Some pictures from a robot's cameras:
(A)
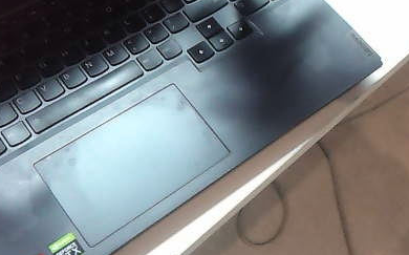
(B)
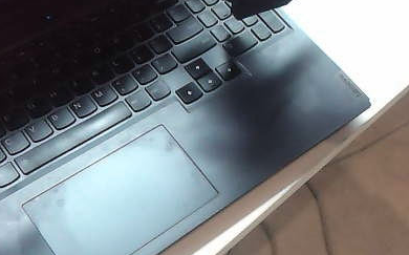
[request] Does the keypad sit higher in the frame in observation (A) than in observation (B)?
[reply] Yes
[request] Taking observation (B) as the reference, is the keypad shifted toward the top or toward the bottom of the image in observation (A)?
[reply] Toward the top
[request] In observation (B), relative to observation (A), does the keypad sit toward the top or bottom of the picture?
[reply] Bottom
